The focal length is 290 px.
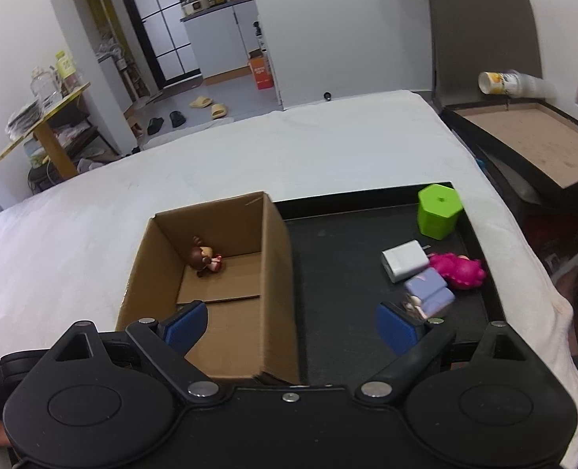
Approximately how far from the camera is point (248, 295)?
1.085 feet

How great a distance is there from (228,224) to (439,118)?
1.565ft

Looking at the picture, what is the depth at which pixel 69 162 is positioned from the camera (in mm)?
969

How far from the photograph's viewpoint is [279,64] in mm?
1396

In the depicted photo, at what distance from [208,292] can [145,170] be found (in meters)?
0.46

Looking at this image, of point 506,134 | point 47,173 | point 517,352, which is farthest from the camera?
point 47,173

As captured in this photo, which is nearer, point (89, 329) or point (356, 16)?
point (89, 329)

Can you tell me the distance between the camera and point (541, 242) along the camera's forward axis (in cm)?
48.2

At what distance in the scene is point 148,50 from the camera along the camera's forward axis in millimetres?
2456

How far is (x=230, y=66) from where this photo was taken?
2.31 metres

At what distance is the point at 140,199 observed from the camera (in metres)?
0.56

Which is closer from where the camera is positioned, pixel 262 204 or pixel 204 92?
pixel 262 204

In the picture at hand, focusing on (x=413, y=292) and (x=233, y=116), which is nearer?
(x=413, y=292)

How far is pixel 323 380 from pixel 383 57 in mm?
1577

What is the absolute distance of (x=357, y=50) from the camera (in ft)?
4.24

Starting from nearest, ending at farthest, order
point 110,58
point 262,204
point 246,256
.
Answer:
1. point 262,204
2. point 246,256
3. point 110,58

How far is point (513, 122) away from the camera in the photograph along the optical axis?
1.691 ft

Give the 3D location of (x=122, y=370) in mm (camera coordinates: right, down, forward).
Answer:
(-39, 32, 56)

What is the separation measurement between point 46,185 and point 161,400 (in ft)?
5.84

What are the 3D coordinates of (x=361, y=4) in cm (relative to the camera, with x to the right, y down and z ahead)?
(35.3, -113.2, 109.5)

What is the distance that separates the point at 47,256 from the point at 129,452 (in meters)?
0.74

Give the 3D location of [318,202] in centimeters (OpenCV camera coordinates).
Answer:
(3.9, -4.2, 38.9)

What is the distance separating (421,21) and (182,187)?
145.9cm
